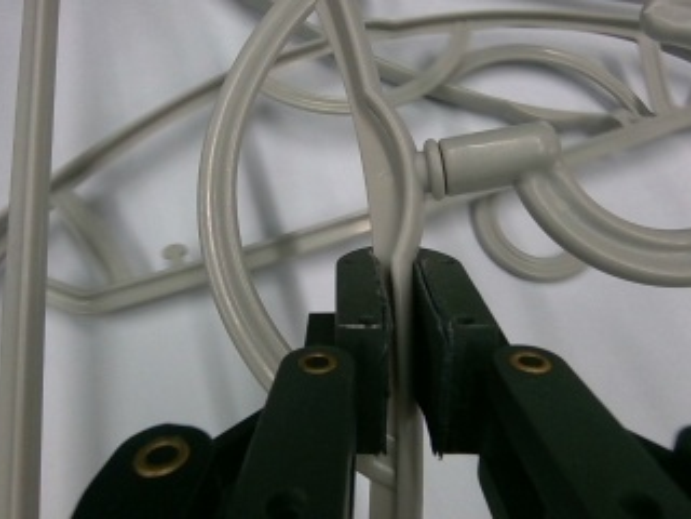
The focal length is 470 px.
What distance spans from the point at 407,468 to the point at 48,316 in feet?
0.581

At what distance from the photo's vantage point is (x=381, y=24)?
24.2cm

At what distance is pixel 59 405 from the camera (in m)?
0.187

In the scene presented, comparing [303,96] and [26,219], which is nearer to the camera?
[26,219]

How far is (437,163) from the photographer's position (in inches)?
3.30

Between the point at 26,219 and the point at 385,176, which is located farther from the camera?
the point at 26,219

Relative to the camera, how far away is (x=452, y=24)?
24.4 centimetres

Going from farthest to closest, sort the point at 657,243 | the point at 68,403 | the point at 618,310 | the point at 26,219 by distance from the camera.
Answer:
1. the point at 618,310
2. the point at 68,403
3. the point at 26,219
4. the point at 657,243

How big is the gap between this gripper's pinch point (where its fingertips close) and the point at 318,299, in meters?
0.101

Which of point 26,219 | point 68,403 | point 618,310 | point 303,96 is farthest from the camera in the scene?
point 303,96

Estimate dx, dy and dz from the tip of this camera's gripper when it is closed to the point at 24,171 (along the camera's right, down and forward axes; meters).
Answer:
(-0.087, -0.027, 0.000)

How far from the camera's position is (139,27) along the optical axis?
25.7cm

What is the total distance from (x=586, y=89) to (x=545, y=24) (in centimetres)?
4.2

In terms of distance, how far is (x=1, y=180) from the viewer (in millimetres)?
222

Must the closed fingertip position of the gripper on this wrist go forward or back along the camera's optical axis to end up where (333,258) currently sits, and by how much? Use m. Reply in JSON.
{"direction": "forward", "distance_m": 0.105}

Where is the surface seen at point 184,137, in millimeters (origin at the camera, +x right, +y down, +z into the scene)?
(-80, -61, 235)

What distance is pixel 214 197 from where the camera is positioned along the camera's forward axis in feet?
0.316

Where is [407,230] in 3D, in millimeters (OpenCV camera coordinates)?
(11, -5, 85)

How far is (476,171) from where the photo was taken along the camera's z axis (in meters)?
0.083

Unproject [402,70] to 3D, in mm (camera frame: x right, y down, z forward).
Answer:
(30, -100, 246)

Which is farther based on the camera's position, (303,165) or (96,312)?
(303,165)

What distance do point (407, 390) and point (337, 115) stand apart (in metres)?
0.188

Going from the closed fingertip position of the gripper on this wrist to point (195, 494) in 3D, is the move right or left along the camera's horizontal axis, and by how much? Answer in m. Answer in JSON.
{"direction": "left", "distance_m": 0.026}

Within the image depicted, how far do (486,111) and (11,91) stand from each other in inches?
9.60

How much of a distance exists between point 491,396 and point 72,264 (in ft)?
0.663

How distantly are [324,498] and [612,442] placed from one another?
0.105ft

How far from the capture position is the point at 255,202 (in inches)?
8.86
